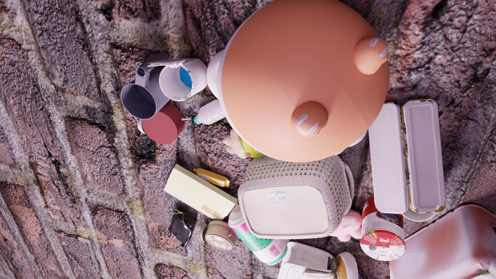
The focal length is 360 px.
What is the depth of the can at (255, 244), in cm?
92.8
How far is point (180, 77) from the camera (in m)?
0.657
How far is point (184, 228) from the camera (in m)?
1.017
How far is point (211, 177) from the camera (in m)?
0.907
